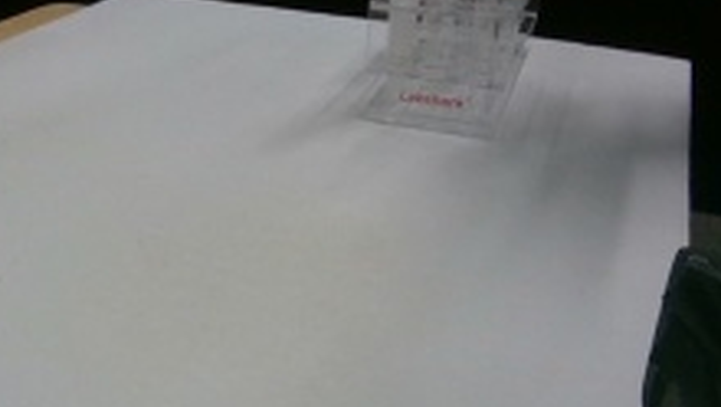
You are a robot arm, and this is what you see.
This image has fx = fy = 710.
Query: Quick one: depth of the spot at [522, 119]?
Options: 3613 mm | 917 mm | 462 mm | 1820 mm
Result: 462 mm
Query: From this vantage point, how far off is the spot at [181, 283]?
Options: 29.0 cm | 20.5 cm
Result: 29.0 cm
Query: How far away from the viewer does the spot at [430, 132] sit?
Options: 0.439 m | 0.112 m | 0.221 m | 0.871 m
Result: 0.439 m
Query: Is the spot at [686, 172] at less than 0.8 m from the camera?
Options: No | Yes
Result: Yes
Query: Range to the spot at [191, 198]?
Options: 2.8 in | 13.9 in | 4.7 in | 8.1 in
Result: 13.9 in
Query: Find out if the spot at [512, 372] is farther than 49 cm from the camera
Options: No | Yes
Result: No
